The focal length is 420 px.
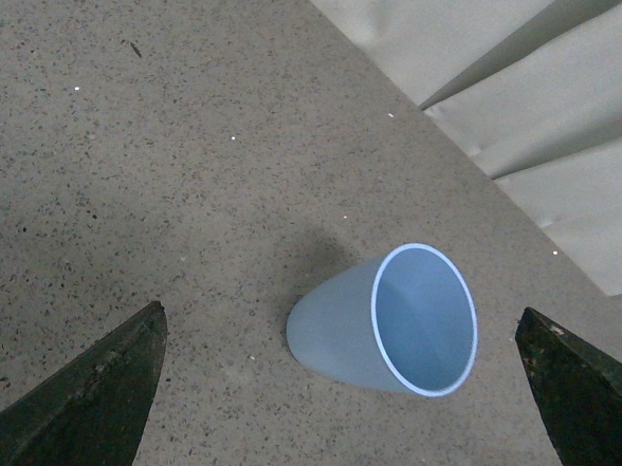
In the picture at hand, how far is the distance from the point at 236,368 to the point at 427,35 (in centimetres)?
34.3

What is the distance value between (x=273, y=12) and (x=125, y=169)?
217mm

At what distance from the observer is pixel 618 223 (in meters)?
0.496

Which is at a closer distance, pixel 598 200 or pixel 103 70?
pixel 103 70

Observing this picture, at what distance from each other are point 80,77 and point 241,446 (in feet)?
0.818

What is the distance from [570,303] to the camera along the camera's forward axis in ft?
1.738

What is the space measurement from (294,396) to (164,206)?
151mm

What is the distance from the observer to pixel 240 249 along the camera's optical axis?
28.8 centimetres

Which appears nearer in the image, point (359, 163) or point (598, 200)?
point (359, 163)

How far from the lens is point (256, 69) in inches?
13.73

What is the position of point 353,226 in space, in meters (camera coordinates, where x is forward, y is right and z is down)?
(0.356, 0.036, -0.005)

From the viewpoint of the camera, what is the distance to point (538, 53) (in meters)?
0.366

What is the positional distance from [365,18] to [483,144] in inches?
7.48

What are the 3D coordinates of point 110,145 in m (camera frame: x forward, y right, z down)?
(0.259, -0.124, -0.054)

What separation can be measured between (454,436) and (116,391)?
1.139 feet

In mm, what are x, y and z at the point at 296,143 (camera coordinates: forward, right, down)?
(348, -12, -74)

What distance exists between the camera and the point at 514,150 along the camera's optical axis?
0.477 meters

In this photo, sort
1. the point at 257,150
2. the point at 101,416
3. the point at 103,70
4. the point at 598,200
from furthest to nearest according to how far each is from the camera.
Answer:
the point at 598,200, the point at 257,150, the point at 103,70, the point at 101,416

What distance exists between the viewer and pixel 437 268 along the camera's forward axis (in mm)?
244

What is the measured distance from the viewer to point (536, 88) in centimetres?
39.7

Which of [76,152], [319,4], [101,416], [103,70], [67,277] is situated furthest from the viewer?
[319,4]

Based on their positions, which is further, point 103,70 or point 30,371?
point 103,70

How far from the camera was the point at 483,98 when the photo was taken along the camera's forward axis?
42.5 centimetres
